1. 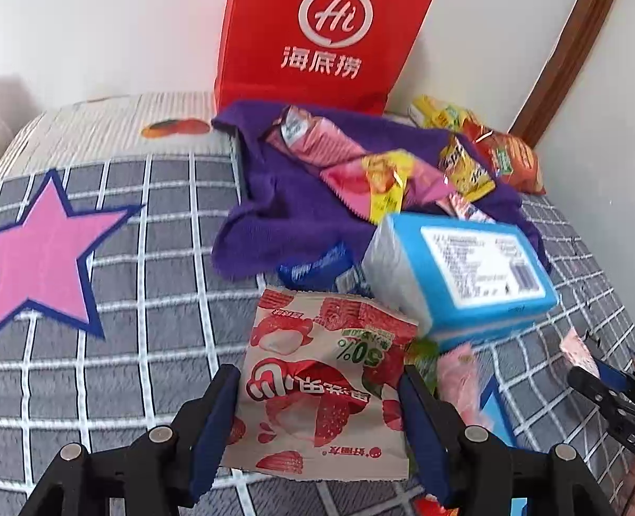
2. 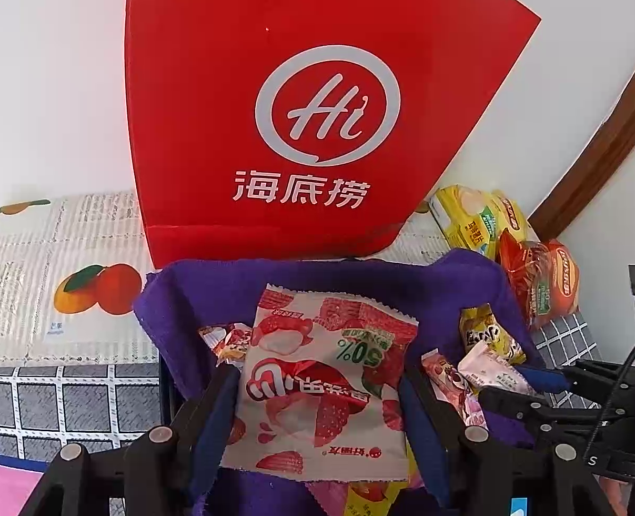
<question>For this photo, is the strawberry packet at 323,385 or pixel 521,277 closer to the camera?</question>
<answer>The strawberry packet at 323,385.</answer>
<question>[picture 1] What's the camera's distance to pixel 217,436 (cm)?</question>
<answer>8 cm.</answer>
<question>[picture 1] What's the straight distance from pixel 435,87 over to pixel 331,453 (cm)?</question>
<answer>63 cm.</answer>
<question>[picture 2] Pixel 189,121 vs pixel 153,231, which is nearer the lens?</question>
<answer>Pixel 189,121.</answer>
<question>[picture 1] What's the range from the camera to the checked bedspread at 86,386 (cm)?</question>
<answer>14 cm.</answer>
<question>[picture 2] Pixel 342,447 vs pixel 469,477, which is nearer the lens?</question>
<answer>Pixel 469,477.</answer>
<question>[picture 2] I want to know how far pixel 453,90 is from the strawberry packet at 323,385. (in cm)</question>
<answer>18 cm.</answer>
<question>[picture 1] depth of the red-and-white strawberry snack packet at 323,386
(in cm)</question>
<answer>10 cm.</answer>
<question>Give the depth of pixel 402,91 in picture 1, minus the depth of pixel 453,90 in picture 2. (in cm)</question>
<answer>35 cm.</answer>
